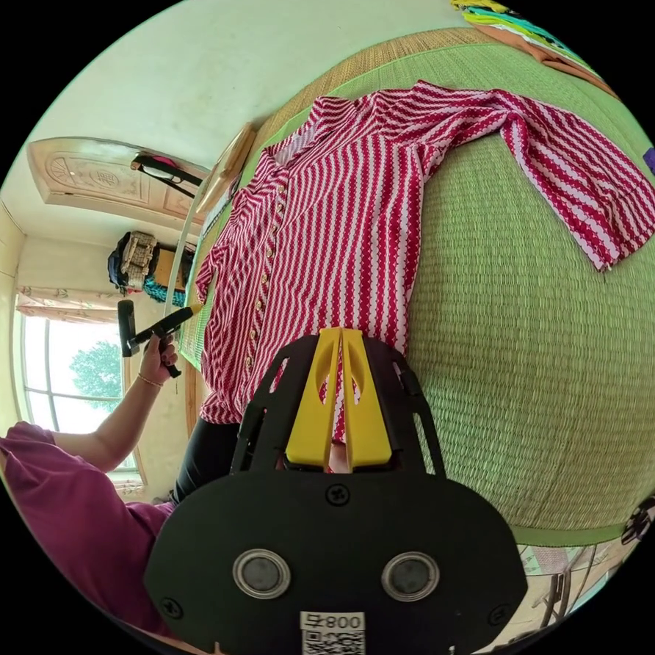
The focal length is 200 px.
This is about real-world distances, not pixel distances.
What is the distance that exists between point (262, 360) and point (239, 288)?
7.16 inches

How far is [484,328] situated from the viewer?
0.117 meters

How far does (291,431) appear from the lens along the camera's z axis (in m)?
0.066

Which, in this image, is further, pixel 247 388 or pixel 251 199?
pixel 251 199

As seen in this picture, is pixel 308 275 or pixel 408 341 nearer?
pixel 408 341

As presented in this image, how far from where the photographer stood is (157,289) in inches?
70.63

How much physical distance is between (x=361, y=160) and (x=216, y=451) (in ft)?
1.841

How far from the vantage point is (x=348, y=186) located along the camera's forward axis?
0.213 metres

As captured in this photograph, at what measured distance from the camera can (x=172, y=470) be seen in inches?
88.06

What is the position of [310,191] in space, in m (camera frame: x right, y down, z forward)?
(-0.027, -0.204, 0.271)

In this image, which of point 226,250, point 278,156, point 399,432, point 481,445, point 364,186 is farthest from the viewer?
point 226,250

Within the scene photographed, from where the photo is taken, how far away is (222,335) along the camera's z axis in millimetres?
406

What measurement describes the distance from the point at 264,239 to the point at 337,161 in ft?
0.594

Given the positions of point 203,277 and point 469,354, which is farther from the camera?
point 203,277

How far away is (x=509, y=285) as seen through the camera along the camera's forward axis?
0.108 meters

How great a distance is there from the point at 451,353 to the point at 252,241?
0.390 m

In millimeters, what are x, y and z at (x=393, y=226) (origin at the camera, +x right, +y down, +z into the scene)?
(58, -90, 164)

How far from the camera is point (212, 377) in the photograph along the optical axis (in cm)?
41.1

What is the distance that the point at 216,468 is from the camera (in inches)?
13.49

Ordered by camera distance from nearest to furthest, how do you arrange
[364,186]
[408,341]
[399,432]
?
[399,432] < [408,341] < [364,186]

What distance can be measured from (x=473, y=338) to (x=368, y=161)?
22.1 cm

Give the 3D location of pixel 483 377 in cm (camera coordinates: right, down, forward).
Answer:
(10.5, 3.2, 11.2)

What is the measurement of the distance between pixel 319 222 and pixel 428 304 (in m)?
0.171
